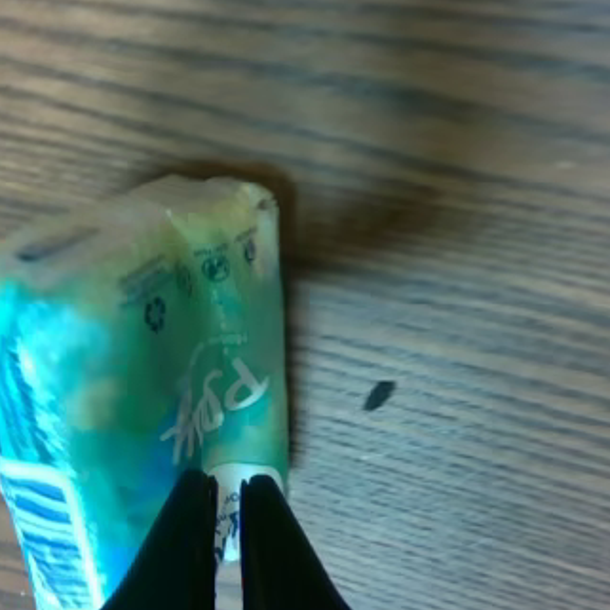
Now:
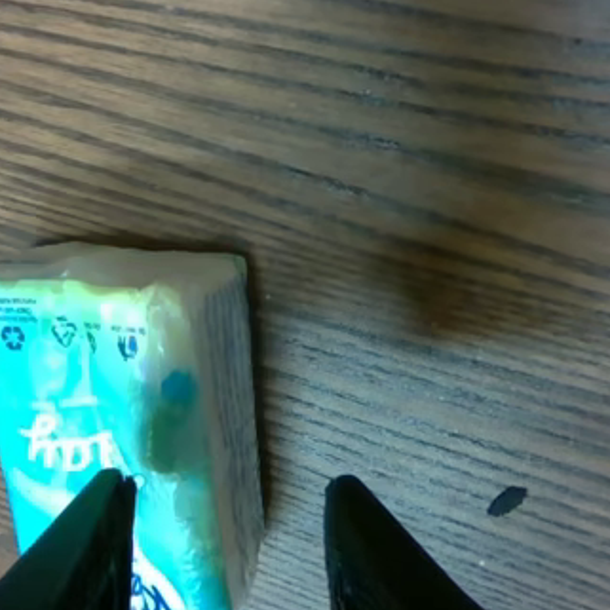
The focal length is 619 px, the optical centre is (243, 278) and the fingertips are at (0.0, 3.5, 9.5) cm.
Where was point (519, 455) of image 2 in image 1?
[385, 350]
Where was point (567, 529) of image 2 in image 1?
[434, 416]
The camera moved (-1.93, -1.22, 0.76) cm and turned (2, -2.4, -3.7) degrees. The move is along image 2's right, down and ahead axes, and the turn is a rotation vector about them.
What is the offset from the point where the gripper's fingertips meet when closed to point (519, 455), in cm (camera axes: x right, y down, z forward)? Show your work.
Same point in image 1: (385, 350)
Lens distortion: small
With the camera's turn undone = (385, 350) rotated by (-2, 2.4, 3.7) degrees = (408, 383)
Shift in x = 408 - 519 = -111 px
Pixels from centre = 408 - 243 = 165 px
Depth = (focal length × move right - pixels from centre × move ahead) / shift = (619 × (-1.93) - 165 × 0.76) / (-111) = (-1194.67 - 125.4) / (-111) = -1320.07 / (-111) = 11.9 cm
Right of the camera = (x - centre x) × depth / focal length = (519 - 243) × 11.9 / 619 = 5.3 cm
Down from the camera = (y - centre y) × depth / focal length = (455 - 278) × 11.9 / 619 = 3.4 cm
From the fingertips = (right, down, depth) - fingertips = (5.3, 3.4, 11.9) - (0.0, 3.5, 9.5) = (5.3, -0.1, 2.4) cm
Would closing now pinch that exact spot? no
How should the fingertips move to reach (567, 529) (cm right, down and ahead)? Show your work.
Same point in image 1: (434, 416)
Lens distortion: small
With the camera's turn undone = (434, 416) rotated by (-2, 2.4, 3.7) degrees = (454, 454)
Shift in x = 454 - 567 = -113 px
Pixels from centre = 454 - 243 = 211 px
Depth = (focal length × move right - pixels from centre × move ahead) / shift = (619 × (-1.93) - 211 × 0.76) / (-113) = (-1194.67 - 160.36) / (-113) = -1355.03 / (-113) = 12.0 cm
Right of the camera = (x - centre x) × depth / focal length = (567 - 243) × 12.0 / 619 = 6.3 cm
Down from the camera = (y - centre y) × depth / focal length = (529 - 278) × 12.0 / 619 = 4.9 cm
From the fingertips = (right, down, depth) - fingertips = (6.3, 4.9, 12.0) - (0.0, 3.5, 9.5) = (6.3, 1.4, 2.5) cm
Would closing now pinch that exact spot? no
